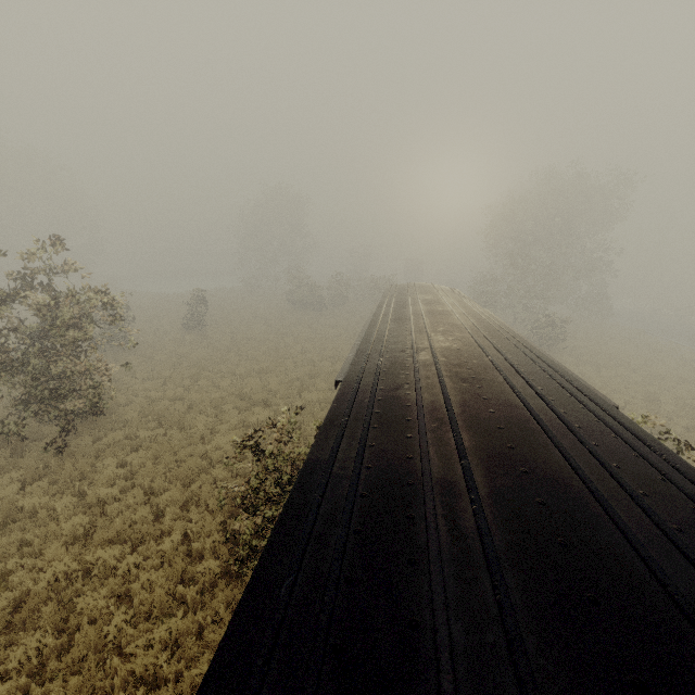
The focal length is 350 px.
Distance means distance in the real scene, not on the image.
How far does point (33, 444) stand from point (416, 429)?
48.8 ft

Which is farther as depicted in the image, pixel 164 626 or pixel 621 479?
pixel 164 626

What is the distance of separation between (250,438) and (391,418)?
185 inches

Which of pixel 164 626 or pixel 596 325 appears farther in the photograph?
pixel 596 325

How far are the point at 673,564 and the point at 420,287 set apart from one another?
13699 millimetres

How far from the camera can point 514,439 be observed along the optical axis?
3045mm

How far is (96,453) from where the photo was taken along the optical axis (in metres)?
12.0

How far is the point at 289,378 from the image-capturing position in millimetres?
18938

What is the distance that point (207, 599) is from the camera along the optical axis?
7.06 meters

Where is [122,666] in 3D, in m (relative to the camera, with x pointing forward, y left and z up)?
(5.77, 3.74, -5.30)

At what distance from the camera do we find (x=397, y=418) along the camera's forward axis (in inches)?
139

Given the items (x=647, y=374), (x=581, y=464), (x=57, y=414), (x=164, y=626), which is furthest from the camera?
(x=647, y=374)

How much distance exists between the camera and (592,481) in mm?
2498

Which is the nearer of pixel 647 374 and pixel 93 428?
pixel 93 428

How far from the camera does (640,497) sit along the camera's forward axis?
2.41m

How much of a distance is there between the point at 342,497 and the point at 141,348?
2489 centimetres

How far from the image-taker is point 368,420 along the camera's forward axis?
3.54 metres

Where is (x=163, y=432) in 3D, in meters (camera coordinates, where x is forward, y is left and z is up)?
(13.16, 6.97, -3.23)

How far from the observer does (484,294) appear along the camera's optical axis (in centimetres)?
3334

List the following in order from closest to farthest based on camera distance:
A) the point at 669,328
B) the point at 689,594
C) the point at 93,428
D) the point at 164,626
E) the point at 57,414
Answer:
the point at 689,594 → the point at 164,626 → the point at 57,414 → the point at 93,428 → the point at 669,328

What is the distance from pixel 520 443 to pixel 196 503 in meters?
9.93

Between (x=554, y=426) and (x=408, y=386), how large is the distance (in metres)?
1.60
